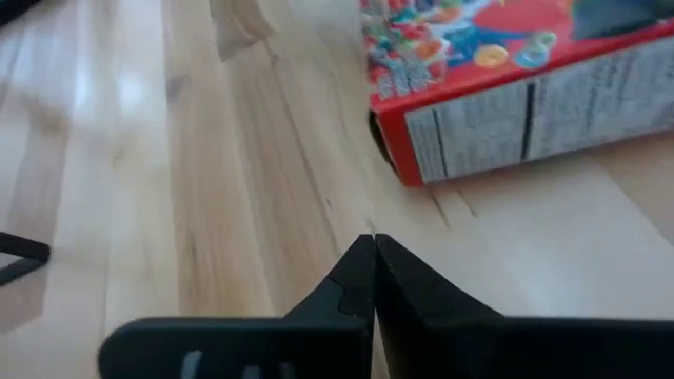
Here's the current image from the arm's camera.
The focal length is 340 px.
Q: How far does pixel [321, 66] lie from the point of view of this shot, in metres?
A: approximately 0.195m
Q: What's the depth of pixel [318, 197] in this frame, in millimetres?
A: approximately 155mm
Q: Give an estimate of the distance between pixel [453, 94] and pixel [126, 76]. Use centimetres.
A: approximately 27.6cm
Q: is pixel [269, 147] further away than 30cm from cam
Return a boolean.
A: false
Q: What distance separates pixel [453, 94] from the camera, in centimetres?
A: approximately 10.0cm
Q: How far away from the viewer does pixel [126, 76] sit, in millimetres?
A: approximately 273mm
